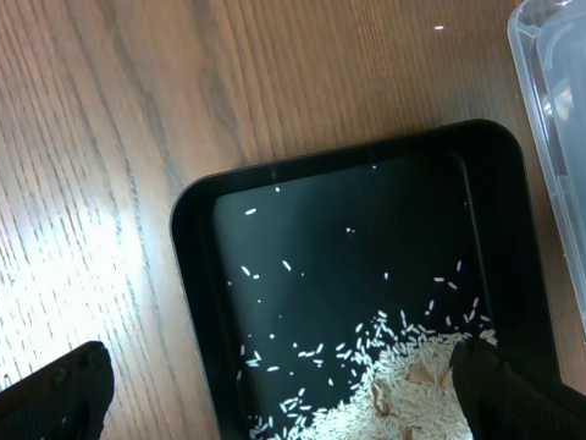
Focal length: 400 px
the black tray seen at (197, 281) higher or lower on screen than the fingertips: Higher.
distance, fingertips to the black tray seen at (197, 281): 0.132 m.
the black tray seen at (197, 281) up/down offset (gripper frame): Down 0.055 m.
